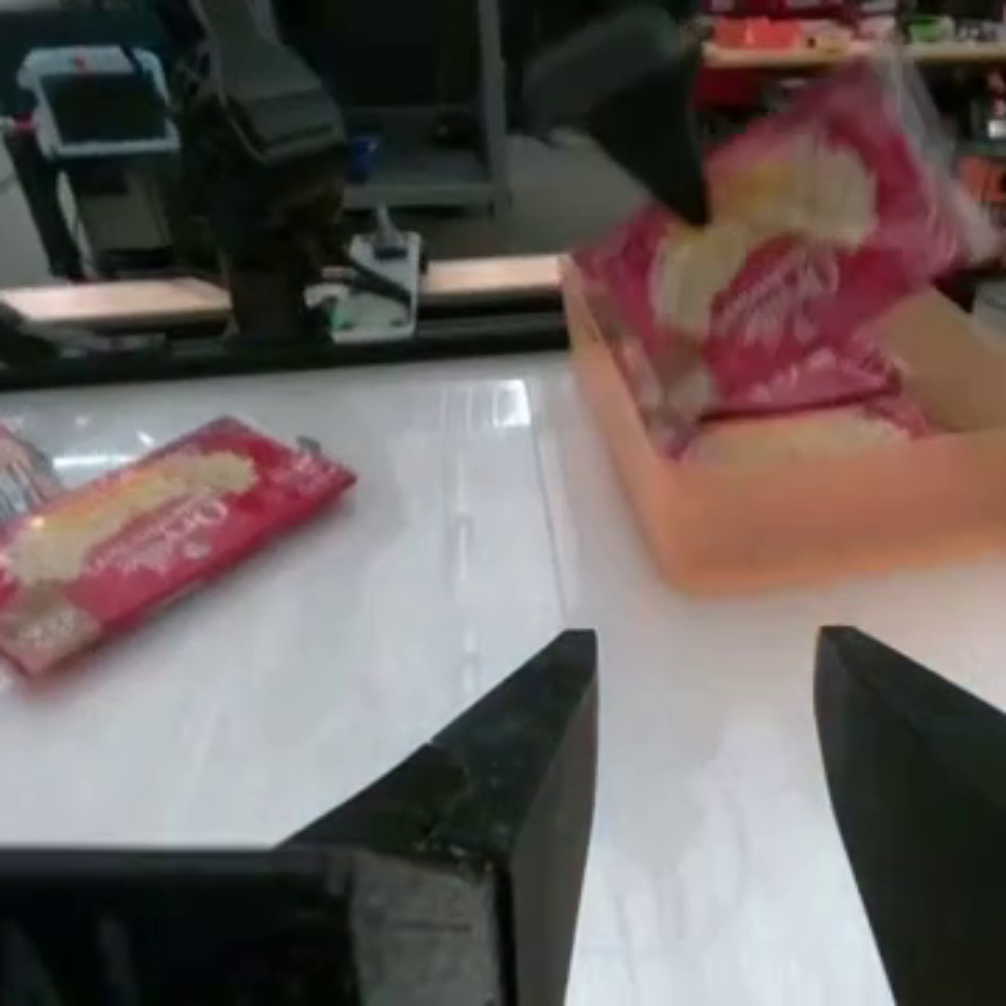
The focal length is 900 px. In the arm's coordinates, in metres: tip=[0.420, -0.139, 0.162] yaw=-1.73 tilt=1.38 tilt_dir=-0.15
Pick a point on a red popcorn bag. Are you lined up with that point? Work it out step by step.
Red popcorn bag: at (48, 585)
Where the gripper would land, going straight down: below the image
Error right in the image ≈ -0.238 m
Error up in the image ≈ 0.201 m
Image right, in the arm's axes = (cos(yaw), sin(yaw)) = (cos(-1.73), sin(-1.73)) = (-0.159, -0.987)
Image up, in the arm's axes = (-sin(yaw), cos(yaw)) = (0.987, -0.159)
Move = error right × image right + error up × image up = -0.238 × (-0.159, -0.987) + 0.201 × (0.987, -0.159) = (0.236, 0.203) m
Target = tip + move = (0.420, -0.139) + (0.236, 0.203) = (0.656, 0.064) m
Distance to move = √(0.236² + 0.203²) = 0.311 m
Lined up (within 0.02 m)? 0.311 ≥ 0.02, so no
